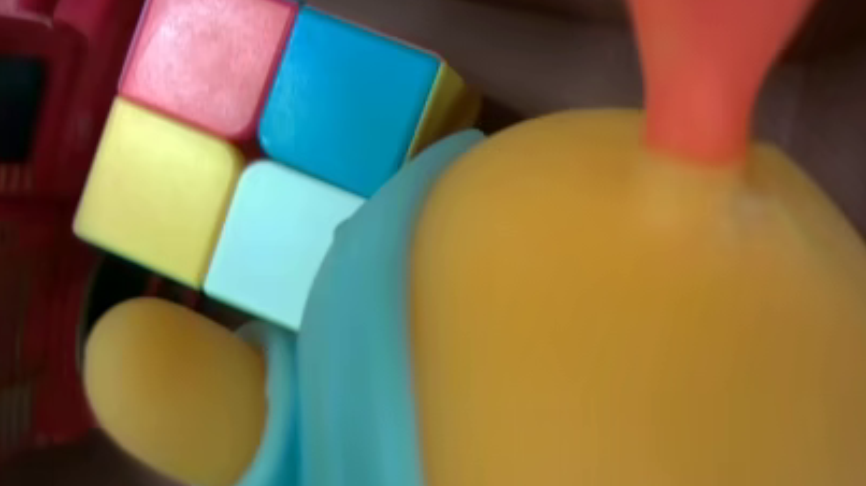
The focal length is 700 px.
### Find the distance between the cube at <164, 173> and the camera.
110 millimetres or so.

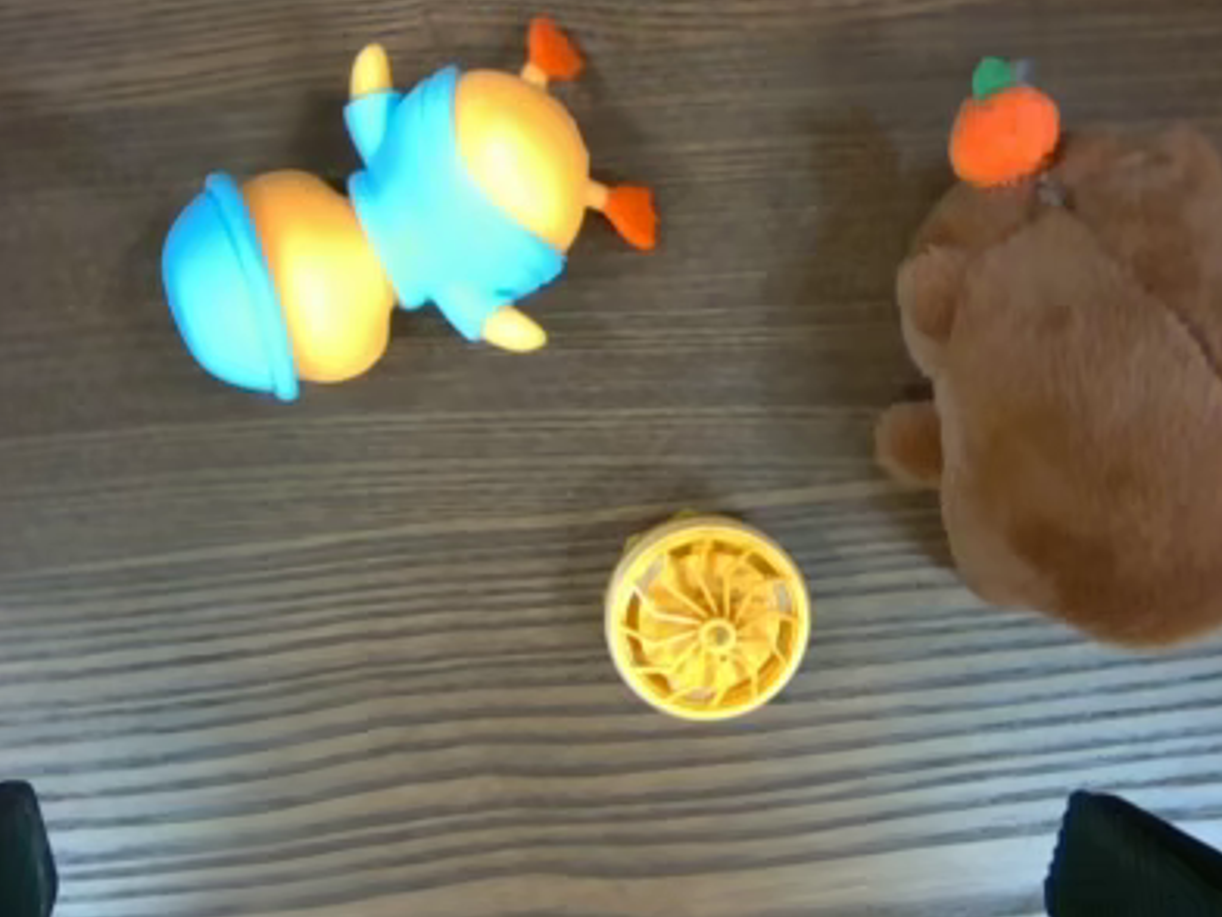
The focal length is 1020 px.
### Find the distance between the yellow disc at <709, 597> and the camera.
251 millimetres or so.

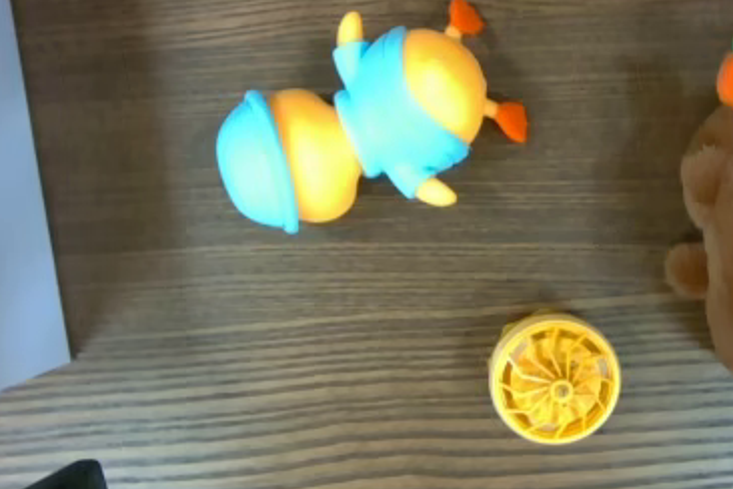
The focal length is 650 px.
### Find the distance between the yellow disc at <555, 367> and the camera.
251 millimetres or so.

